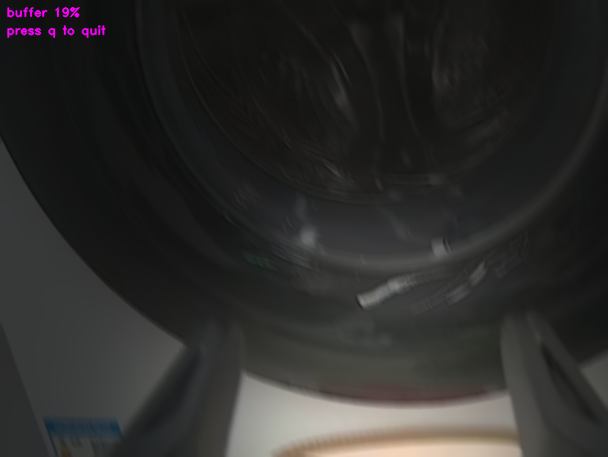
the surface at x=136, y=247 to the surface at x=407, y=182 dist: 20.2 cm
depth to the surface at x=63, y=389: 59.8 cm
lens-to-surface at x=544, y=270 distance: 44.4 cm
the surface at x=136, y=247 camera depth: 46.9 cm
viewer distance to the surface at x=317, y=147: 50.3 cm
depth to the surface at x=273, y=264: 49.1 cm
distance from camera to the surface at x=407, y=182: 50.2 cm
